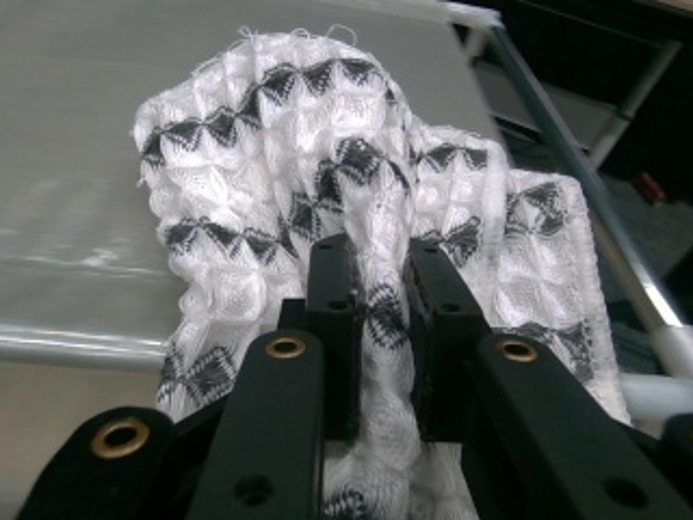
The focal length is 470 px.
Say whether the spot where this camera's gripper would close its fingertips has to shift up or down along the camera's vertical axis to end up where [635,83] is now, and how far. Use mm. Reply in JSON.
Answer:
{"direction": "up", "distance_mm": 494}

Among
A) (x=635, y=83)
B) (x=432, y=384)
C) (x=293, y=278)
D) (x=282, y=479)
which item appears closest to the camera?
(x=282, y=479)

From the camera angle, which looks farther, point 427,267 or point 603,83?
point 603,83

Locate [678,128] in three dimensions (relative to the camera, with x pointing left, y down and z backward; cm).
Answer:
(-115.3, -45.5, -165.1)

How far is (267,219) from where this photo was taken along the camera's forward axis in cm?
12.2

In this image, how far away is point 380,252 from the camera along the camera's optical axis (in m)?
0.096

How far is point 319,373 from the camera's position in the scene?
65mm

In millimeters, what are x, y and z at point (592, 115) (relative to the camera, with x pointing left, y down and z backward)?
(-723, -424, -1397)

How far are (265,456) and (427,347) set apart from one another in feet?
0.116

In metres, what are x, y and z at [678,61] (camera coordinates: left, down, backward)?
(-1.066, -0.636, -1.527)

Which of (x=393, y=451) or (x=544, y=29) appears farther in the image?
(x=544, y=29)

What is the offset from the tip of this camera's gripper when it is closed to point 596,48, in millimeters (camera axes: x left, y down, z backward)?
(-687, -594, -1202)

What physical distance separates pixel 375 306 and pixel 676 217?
204.3 cm

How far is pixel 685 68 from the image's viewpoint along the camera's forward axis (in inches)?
60.18

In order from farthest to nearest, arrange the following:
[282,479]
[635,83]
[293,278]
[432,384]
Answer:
[635,83] > [293,278] > [432,384] > [282,479]

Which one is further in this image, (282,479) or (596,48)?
(596,48)

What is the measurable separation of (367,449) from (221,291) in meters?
0.048

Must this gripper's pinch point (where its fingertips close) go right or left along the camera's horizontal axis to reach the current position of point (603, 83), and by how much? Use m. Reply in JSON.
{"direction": "right", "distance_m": 0.723}

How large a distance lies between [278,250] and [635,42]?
1502mm

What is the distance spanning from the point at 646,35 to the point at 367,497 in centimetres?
152.3

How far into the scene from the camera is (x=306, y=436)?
0.054 metres

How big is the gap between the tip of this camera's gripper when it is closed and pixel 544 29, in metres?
1.521

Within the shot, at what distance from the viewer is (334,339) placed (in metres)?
0.076

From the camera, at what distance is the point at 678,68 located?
1.536 meters

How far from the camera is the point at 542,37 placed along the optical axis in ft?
4.486

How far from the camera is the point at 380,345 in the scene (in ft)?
0.289
